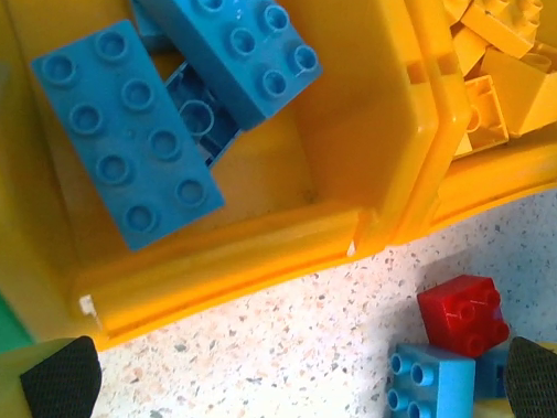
Tell me the distance from the viewpoint to the blue-filled bin located at (275, 249). No need to be exact. 14 cm
How far does the point at (483, 188) lie from the point of view of this shot? No need to be exact. 18 cm
How far does the camera sit from the point at (322, 102)? No need to be exact. 16 cm
What depth would a depth sensor at the camera report for the point at (435, 22)? No need to be exact. 12 cm
I'd like to know which is nearer the camera: the point at (59, 33) or the point at (60, 234). The point at (60, 234)
Depth-wise, the point at (70, 19) or the point at (250, 82): which comes first? The point at (250, 82)
Distance from the blue-filled bin located at (275, 249) to the point at (435, 22)? No need to be exact. 9 cm
I'd like to know the distance between the point at (250, 82) and the point at (322, 102). No need to be exact. 4 cm
